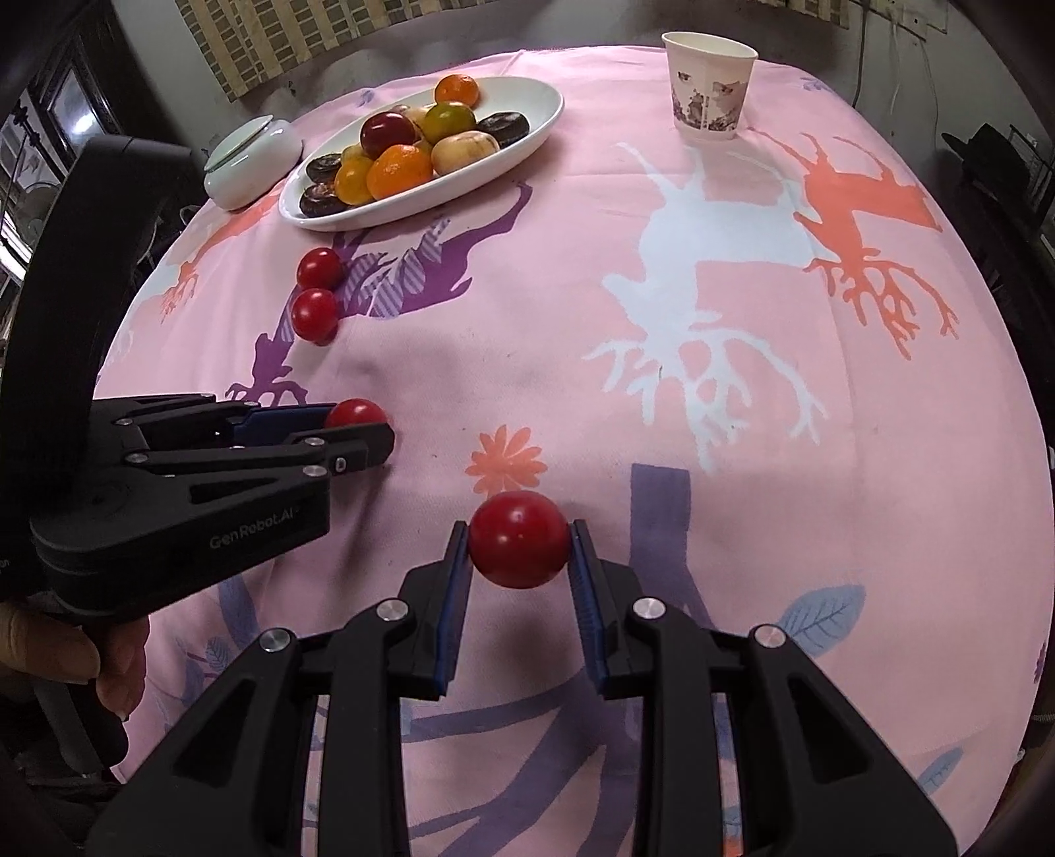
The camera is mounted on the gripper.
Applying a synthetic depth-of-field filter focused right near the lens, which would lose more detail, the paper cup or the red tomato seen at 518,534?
The paper cup
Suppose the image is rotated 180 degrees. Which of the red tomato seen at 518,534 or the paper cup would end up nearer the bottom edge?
The paper cup
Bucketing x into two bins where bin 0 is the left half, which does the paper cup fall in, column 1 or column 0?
Column 1
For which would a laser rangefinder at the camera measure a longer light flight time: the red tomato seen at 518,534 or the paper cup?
The paper cup
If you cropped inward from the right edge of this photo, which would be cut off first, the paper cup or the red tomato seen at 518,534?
The paper cup
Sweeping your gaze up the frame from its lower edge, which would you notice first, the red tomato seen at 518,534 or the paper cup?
The red tomato
